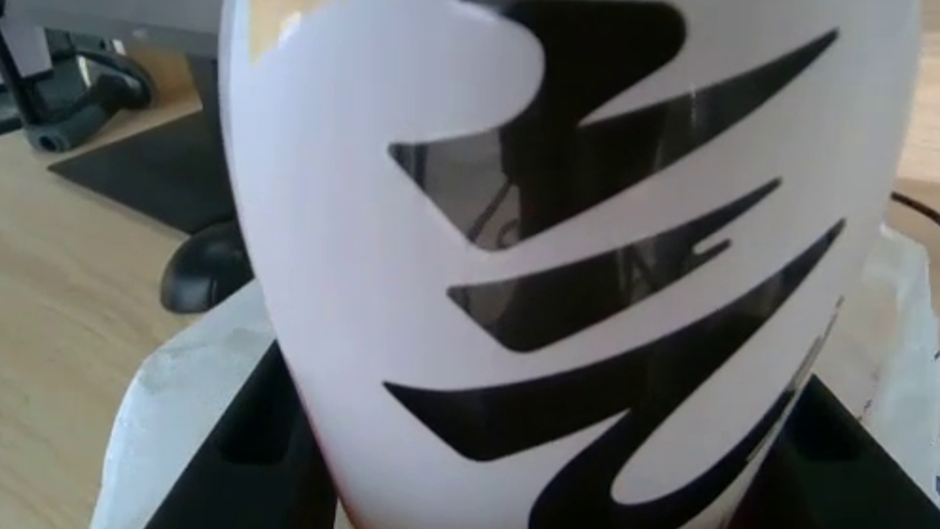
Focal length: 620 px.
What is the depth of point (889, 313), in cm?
19.6
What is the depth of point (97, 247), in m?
0.448
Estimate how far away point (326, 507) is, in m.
0.089
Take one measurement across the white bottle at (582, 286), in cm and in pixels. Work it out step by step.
Physical size ≈ 6.2 cm
Edges: (262, 286), (846, 286)
Size in the image = 846 - 262 = 584 px
